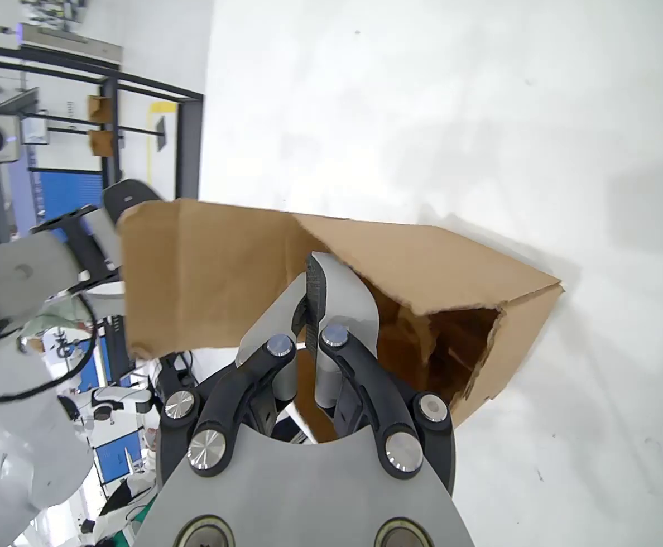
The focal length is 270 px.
| the spot at pixel (218, 18) depth from viewpoint (inches) | 13.2 |
| the spot at pixel (592, 381) depth from viewpoint (inches) | 5.6 |
| the spot at pixel (561, 543) depth from viewpoint (inches) | 6.2 |
| the spot at pixel (59, 193) depth from viewpoint (inches) | 125.0 |
| the spot at pixel (344, 65) depth from viewpoint (inches) | 8.7 |
